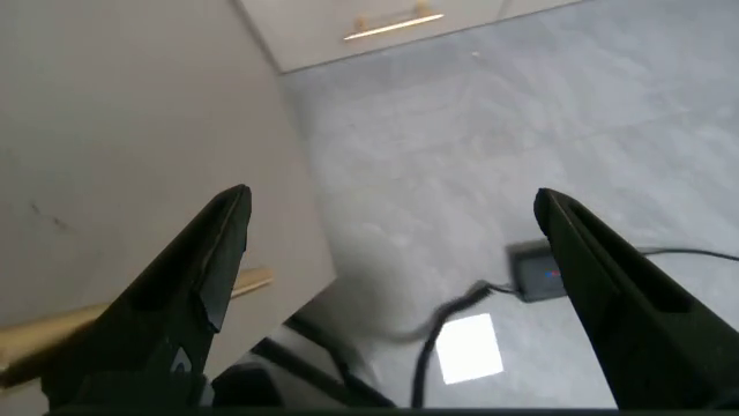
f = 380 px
Tell me how far into the scene the point at (501, 71) sits, measured from the camera. -> 75.2 centimetres.
Tell me how far into the scene the point at (605, 22) sits, measured from the camera. -> 74.4 centimetres.
Tell me how far into the scene the point at (616, 203) sits, measured from the camera. -> 71.6 centimetres.
Tell me how far into the scene the point at (525, 242) sits, measured from the camera. -> 72.6 centimetres.
Tell me how far into the scene the point at (356, 169) sits, measured from the camera. -> 76.0 centimetres.
Tell me how far into the scene the point at (542, 374) sits, measured from the camera. -> 70.7 centimetres.
How far would I have to move to get from the point at (616, 203) to the point at (605, 22) in a straight line? -> 36.3 centimetres.
